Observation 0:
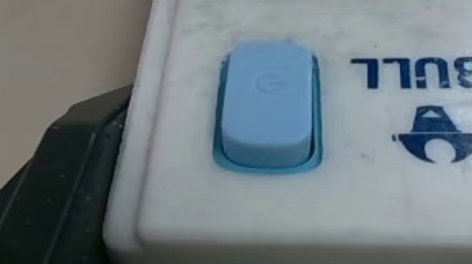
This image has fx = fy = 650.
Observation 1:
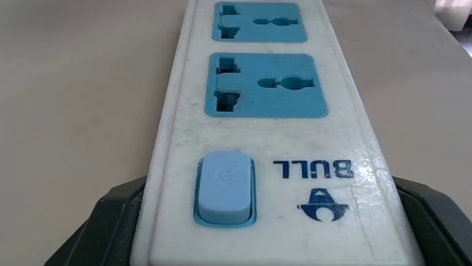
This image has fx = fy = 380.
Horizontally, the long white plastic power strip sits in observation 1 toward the right.
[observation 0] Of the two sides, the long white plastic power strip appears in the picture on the right.
